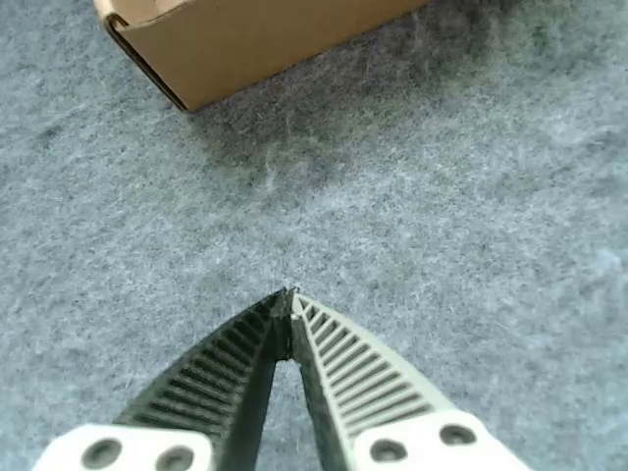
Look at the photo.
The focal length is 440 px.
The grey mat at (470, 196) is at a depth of 6 inches.
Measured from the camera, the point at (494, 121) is 6 inches away.
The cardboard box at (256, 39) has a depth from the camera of 6 inches.
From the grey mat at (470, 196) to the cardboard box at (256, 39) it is 3 inches.
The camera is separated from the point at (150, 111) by 7 inches.
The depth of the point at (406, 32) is 6 inches.
